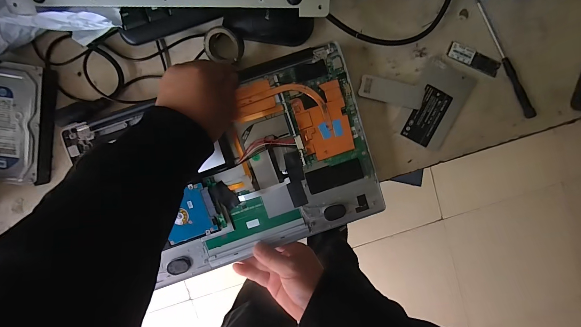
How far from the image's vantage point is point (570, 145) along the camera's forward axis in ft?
3.515

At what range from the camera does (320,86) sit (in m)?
0.337

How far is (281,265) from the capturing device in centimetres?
33.8

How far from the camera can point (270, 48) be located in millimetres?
356

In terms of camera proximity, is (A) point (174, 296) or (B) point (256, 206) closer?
(B) point (256, 206)

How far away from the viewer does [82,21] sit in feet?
0.943

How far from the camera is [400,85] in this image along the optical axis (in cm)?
36.5

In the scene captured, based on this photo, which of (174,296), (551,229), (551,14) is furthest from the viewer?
(551,229)

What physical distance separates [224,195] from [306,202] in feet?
0.355

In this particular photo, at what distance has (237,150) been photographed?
344mm

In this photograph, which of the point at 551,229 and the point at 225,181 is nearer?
the point at 225,181

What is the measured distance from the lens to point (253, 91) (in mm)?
331

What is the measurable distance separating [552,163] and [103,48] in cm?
159.8

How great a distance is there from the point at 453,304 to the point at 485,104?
48.62 inches

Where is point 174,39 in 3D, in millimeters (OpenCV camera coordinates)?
(-147, -157, 345)

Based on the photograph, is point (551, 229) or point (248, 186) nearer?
point (248, 186)

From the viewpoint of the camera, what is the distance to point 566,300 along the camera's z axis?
147.9cm

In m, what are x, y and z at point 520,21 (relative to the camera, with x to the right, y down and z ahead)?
(0.311, -0.192, 0.367)

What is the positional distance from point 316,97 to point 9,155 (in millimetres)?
372

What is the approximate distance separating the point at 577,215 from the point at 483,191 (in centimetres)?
46.7

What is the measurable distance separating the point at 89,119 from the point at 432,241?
1.375 meters

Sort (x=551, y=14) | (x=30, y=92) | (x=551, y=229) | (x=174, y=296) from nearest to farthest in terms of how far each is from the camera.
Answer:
(x=30, y=92) → (x=551, y=14) → (x=174, y=296) → (x=551, y=229)

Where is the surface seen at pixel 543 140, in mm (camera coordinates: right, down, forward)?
(1072, -96, 1149)
